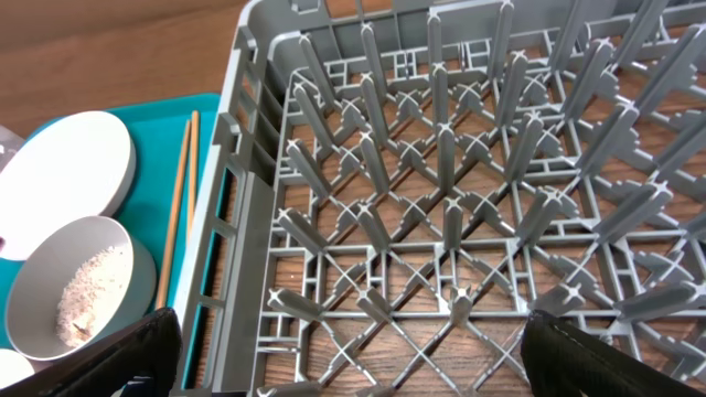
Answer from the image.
Operator: Is the chopstick at (168, 258) at a distance of less than 600 mm from the tips of the gripper fingers?
Robot: Yes.
Operator: To grab the white bowl at (94, 233), do I steer left or right?
Robot: left
Operator: Would the hand remain short of the white bowl at (94, 233) following a 400 mm forward move along its axis?
Robot: No.
